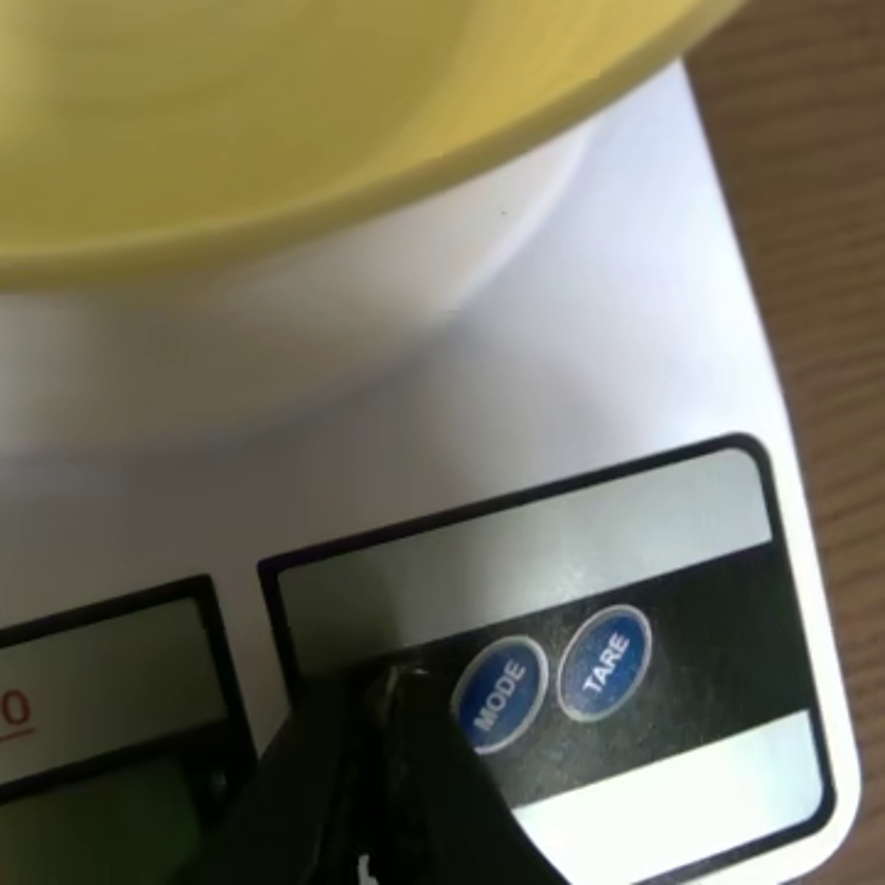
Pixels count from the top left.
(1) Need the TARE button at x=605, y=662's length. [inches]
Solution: 0.6
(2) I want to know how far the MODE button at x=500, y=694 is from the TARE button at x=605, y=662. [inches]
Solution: 0.6
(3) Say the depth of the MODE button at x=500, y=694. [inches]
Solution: 3.9
